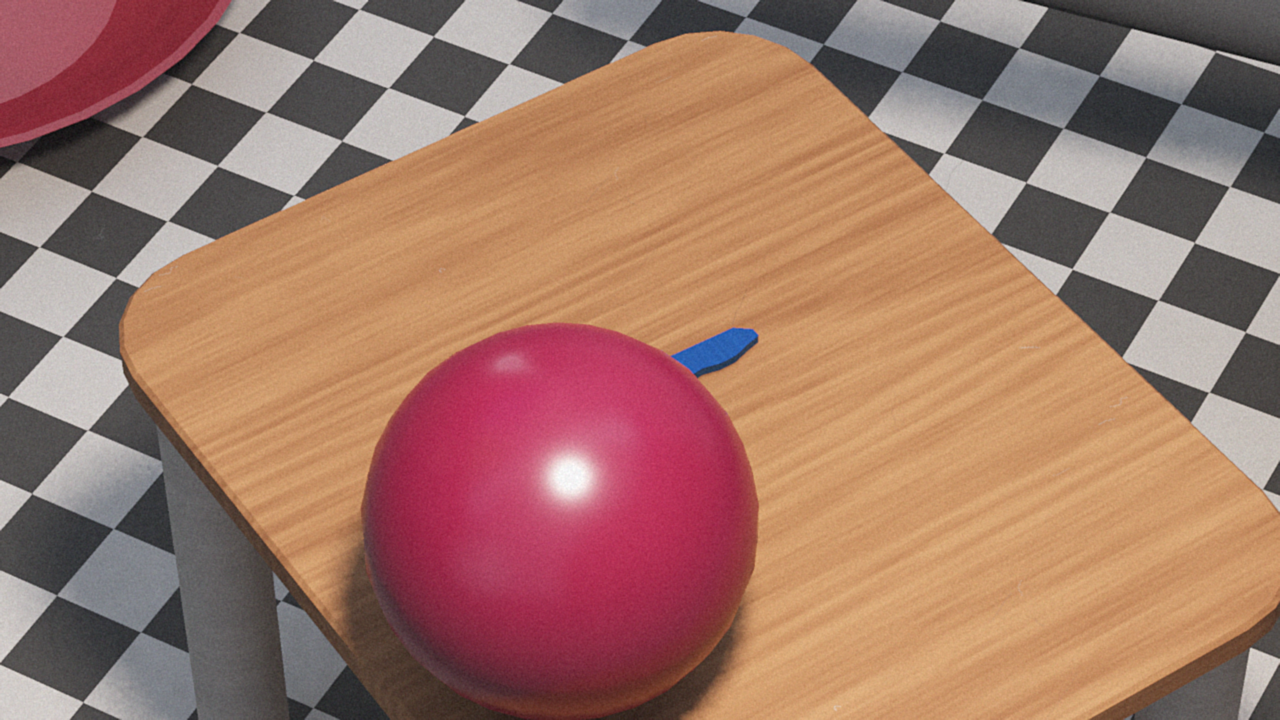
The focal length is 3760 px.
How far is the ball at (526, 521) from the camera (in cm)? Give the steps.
Physical size ≈ 6.5 cm
Edges: (362, 521), (757, 521)
Size in pixels = 757 - 362 = 395 px
Depth = focal length * physical size / size in pixels = 3760 * 6.5 / 395 = 61.9 cm
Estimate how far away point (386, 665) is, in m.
0.652
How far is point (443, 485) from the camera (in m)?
0.603
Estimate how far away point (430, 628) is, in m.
0.610
